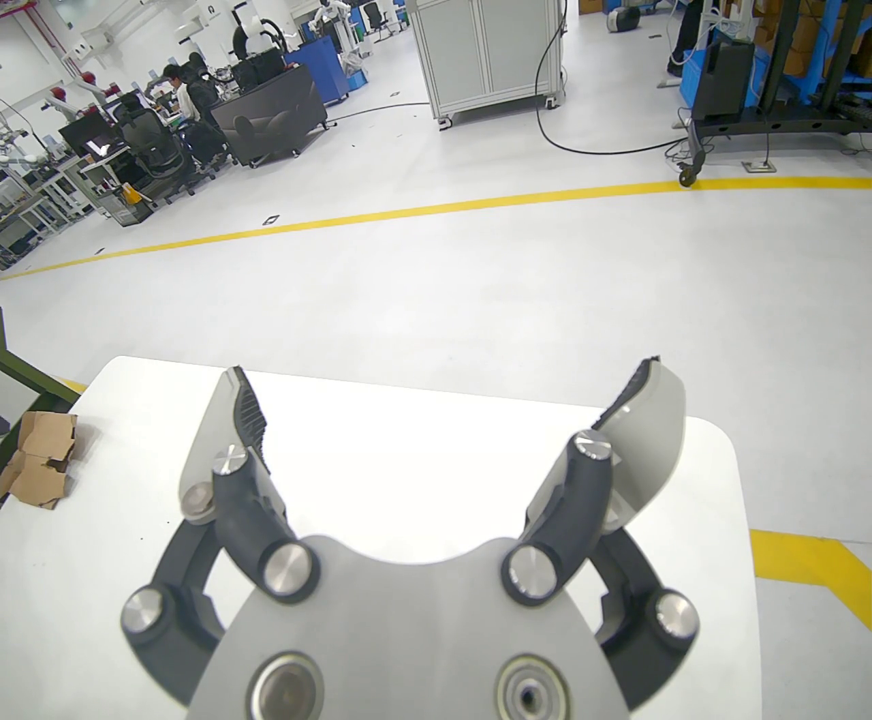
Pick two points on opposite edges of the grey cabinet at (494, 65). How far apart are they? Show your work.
True size ~ 96.0 cm
Edge pixels: (421, 65), (561, 65)
Apparent size = 561 - 421 = 140 px
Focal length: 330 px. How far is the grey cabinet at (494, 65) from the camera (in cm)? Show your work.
Depth = focal length * true size / apparent size = 330 * 96.0 / 140 = 226.3 cm
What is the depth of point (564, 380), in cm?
99.2
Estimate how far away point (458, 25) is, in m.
1.995
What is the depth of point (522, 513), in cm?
28.5
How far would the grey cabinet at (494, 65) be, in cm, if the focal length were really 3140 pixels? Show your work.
Depth = focal length * true size / apparent size = 3140 * 96.0 / 140 = 2153.1 cm
